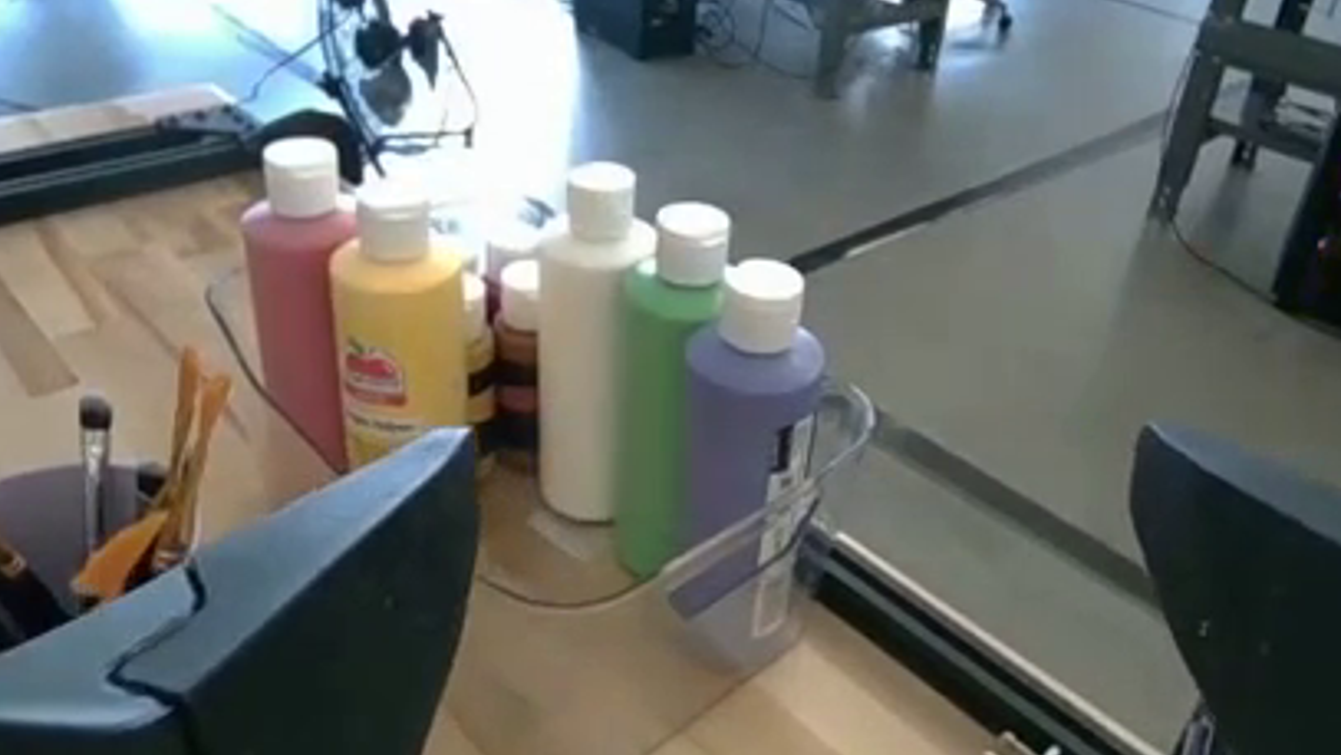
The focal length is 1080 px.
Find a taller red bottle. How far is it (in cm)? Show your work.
Pixel: (301, 219)
Edges: (298, 140), (298, 426)
Size in pixels = 426 − 140 = 286 px
True size ≈ 12.1 cm
Distance = focal length × true size ÷ size in pixels = 1080 × 12.1 ÷ 286 = 45.7 cm
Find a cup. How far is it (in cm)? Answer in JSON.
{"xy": [31, 506], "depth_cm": 30.6}
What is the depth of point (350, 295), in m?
0.399
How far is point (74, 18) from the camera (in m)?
3.365
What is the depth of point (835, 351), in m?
2.235
